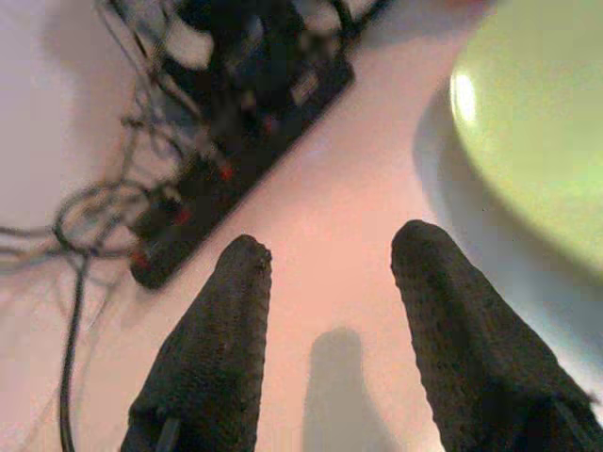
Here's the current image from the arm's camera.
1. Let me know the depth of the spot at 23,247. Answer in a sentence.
It's roughly 0.354 meters from the lens.
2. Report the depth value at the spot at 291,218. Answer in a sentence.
The spot at 291,218 sits about 0.239 meters away.
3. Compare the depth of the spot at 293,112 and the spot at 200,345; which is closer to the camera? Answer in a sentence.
The closer one is the spot at 200,345.
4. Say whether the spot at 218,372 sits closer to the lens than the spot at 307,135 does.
yes
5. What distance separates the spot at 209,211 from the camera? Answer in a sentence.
It's about 0.292 meters away.
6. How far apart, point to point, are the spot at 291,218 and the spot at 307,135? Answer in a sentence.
I get 0.080 meters.
